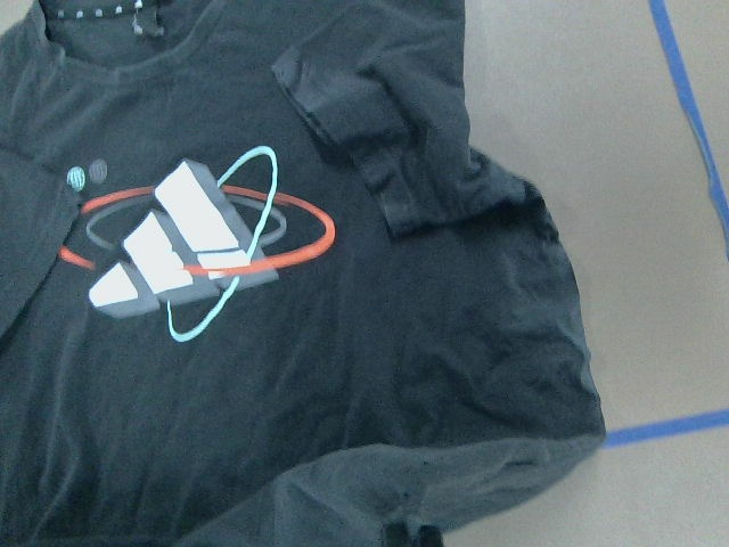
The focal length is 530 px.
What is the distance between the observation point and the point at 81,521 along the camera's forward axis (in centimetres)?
42.5

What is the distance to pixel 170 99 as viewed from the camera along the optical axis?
440 mm

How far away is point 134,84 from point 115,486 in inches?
13.05

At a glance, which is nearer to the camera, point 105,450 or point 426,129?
point 426,129

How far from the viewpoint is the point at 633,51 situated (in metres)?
0.373

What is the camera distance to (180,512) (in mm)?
406

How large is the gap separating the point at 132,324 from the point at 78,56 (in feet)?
0.802

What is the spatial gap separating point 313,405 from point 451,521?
0.418ft

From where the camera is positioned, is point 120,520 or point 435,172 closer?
point 435,172

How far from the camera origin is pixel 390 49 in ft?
1.346

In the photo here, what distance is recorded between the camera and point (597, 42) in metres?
0.379

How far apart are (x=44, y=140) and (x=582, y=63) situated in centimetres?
45.0

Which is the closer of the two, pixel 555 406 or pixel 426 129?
pixel 555 406

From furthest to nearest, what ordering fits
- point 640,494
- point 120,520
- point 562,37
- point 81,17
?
point 81,17 > point 120,520 > point 562,37 > point 640,494

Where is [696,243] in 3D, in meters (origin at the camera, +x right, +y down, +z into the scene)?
(0.223, -0.019, 0.354)

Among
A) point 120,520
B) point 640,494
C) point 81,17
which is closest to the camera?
point 640,494

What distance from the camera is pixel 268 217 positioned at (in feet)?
1.370

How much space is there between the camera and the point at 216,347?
414 mm

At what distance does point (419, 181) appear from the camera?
39.5 centimetres

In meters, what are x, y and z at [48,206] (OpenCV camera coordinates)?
(-0.277, -0.057, 0.458)

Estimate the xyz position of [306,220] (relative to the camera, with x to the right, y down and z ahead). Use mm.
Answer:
(-46, -40, 412)

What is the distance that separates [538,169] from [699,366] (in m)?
0.170

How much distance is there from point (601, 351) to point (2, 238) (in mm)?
503
